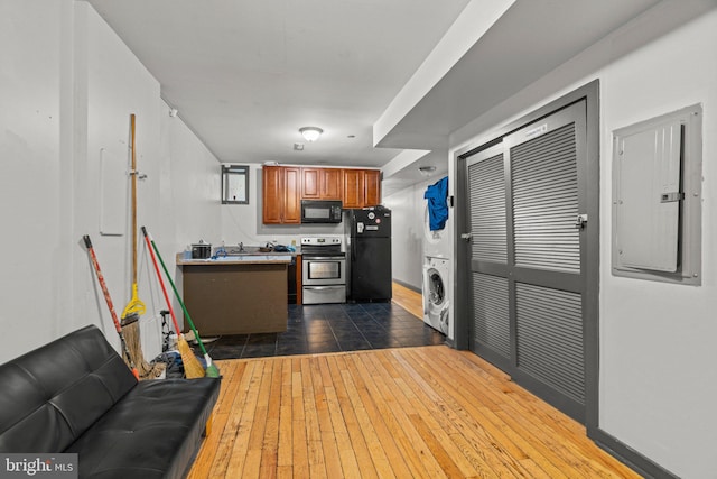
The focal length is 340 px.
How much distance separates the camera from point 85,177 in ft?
6.72

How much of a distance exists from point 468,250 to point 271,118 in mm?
2706

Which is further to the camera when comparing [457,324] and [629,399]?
[457,324]

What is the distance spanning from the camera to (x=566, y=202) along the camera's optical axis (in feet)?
7.40

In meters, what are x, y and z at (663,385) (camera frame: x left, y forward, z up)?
(-1.43, 1.59, -0.68)

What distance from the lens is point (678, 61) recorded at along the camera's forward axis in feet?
5.05

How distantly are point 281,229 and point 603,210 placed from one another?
17.6 feet

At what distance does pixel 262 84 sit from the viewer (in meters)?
3.16

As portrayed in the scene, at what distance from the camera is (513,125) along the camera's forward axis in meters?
2.70

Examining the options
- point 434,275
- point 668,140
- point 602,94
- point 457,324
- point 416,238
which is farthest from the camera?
point 416,238

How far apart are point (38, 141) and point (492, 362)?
3.55 meters

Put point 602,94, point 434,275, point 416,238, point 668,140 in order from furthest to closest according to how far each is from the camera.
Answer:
point 416,238, point 434,275, point 602,94, point 668,140

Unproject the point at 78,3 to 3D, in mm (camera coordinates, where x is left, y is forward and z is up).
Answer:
(1677, 2045, 1411)

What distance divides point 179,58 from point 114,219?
137 cm

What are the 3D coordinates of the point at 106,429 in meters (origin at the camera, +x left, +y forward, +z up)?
(1.02, 1.38, -0.77)

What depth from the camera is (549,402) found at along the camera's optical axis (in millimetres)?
2377

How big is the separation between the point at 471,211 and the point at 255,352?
8.54ft

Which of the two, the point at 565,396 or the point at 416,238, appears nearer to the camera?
the point at 565,396

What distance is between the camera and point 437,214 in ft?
13.4

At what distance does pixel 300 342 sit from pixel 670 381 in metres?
3.07

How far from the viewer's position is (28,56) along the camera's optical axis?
167 cm

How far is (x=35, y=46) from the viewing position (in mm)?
1726

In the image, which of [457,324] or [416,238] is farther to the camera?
[416,238]
